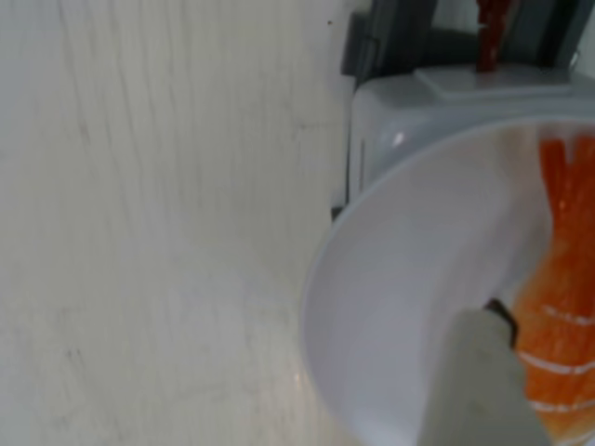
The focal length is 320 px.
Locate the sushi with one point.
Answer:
(559, 306)

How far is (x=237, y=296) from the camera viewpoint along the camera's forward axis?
137 mm

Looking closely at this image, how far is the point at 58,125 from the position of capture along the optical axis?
0.106 m

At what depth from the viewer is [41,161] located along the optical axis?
0.109 meters

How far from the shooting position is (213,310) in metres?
0.138

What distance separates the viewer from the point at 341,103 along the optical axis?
0.370 feet

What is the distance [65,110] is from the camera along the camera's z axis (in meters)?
0.104

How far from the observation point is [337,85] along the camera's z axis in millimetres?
111

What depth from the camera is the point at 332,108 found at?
113mm
